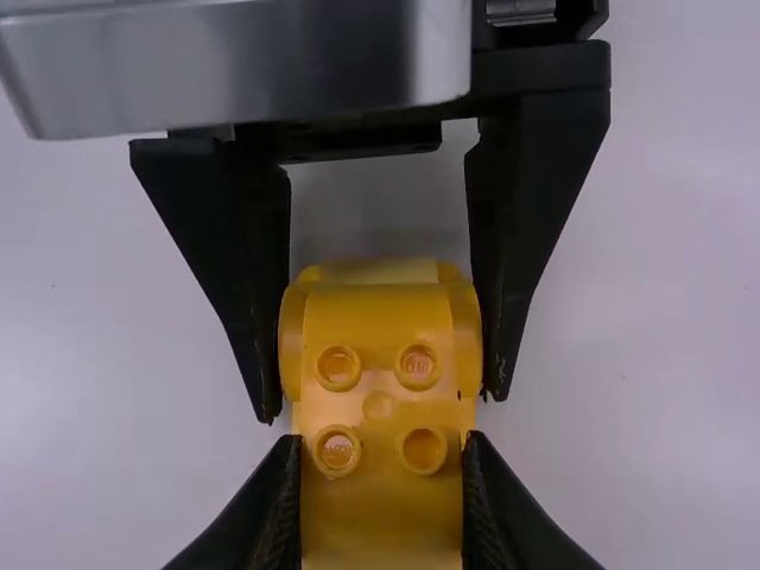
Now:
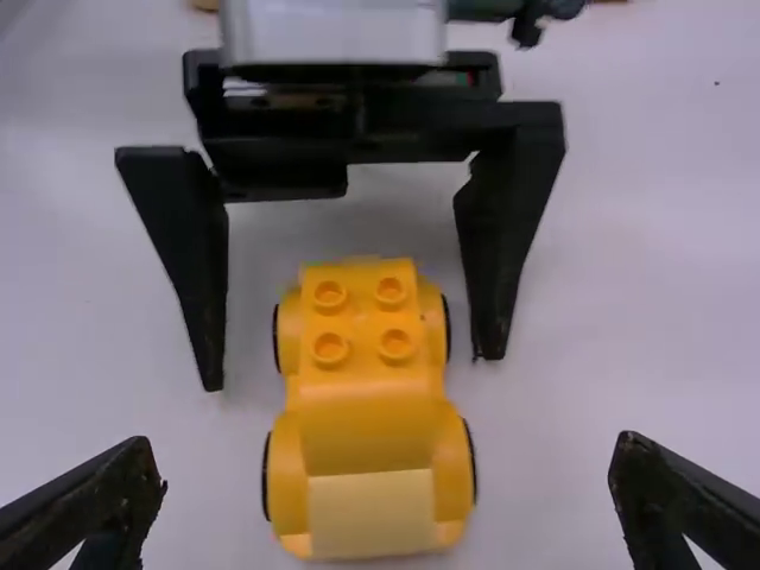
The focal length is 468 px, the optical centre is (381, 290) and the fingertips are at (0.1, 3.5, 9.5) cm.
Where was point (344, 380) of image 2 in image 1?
[358, 494]
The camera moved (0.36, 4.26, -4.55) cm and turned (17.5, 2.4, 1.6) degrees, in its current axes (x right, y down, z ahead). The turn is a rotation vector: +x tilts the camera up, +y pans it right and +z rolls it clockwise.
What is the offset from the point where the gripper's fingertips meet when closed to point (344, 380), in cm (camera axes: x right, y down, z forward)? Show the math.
In image 1: (358, 494)
Lens distortion: small
Without the rotation = (358, 494) rotated by (-17.5, -2.4, -1.6) degrees = (340, 700)
Disparity in y = 700 - 380 = 320 px
Pixels from centre = 700 - 290 = 410 px
Depth = (focal length * move down - pixels from centre * move ahead) / disparity = (468 * 4.26 - 410 * (-4.55)) / 320 = (1993.68 - (-1865.5)) / 320 = 3859.18 / 320 = 12.1 cm
Right of the camera = (x - centre x) * depth / focal length = (344 - 381) * 12.1 / 468 = -1.0 cm
Down from the camera = (y - centre y) * depth / focal length = (380 - 290) * 12.1 / 468 = 2.3 cm
Offset = (right, down, depth) - fingertips = (-1.0, 2.3, 12.1) - (0.1, 3.5, 9.5) = (-1.1, -1.2, 2.6) cm
Is that point where the fingertips would close? no
